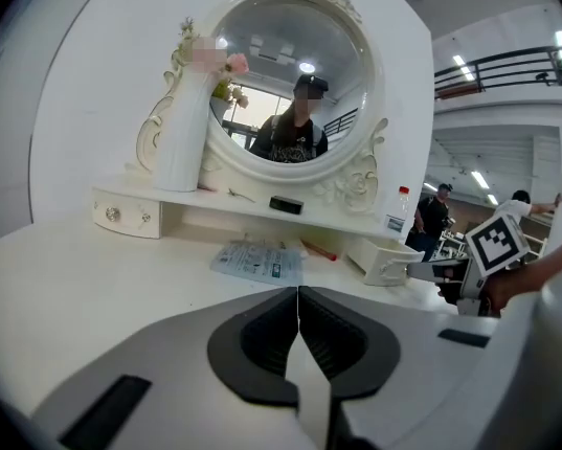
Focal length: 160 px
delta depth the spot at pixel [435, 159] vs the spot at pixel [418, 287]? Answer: 219.4 centimetres.
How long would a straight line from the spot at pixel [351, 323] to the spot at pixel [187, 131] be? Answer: 32.3 centimetres.
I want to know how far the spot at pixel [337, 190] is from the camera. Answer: 40.0 centimetres.
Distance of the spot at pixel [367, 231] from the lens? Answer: 30.4 centimetres.
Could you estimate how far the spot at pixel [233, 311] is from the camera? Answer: 7.8 centimetres.
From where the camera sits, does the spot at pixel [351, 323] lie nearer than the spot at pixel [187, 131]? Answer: Yes.
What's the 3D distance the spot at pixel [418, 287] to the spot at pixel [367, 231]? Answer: 18.4 centimetres.
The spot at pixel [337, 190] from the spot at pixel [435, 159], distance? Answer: 421.8 centimetres.
